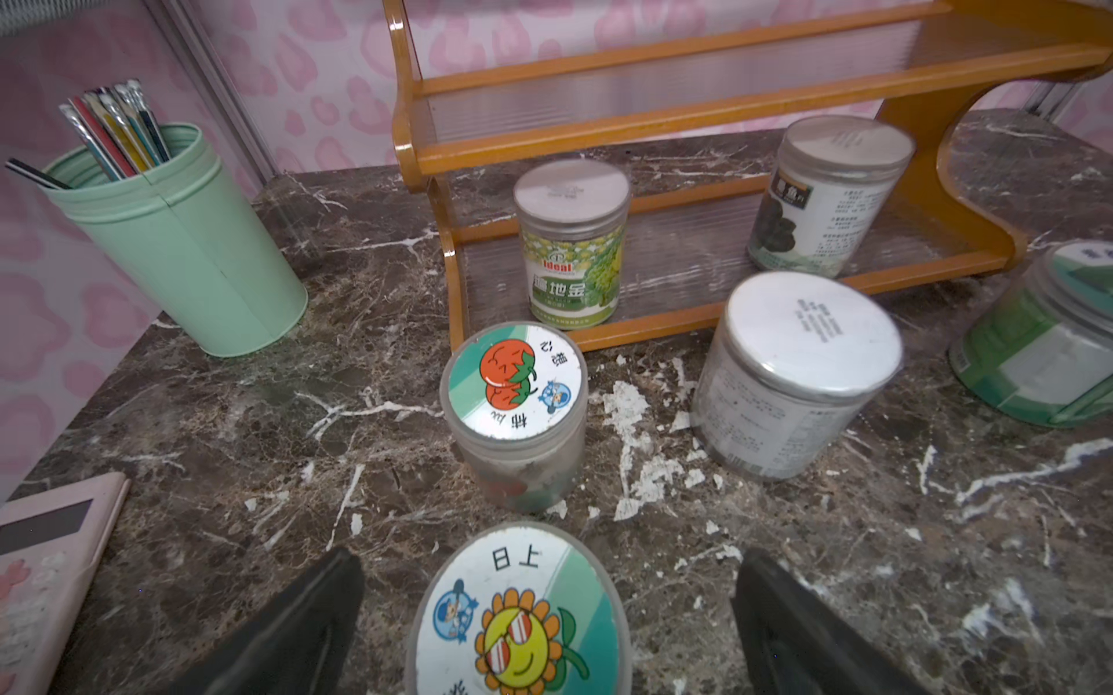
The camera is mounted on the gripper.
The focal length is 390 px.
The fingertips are 15.3 centimeters off the table.
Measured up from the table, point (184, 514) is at 0.0 centimeters.
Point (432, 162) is 15.6 centimeters above the table.
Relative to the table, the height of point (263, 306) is 3.2 centimeters.
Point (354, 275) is 0.0 centimeters above the table.
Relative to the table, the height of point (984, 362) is 2.3 centimeters.
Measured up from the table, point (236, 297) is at 5.2 centimeters.
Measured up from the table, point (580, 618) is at 9.0 centimeters.
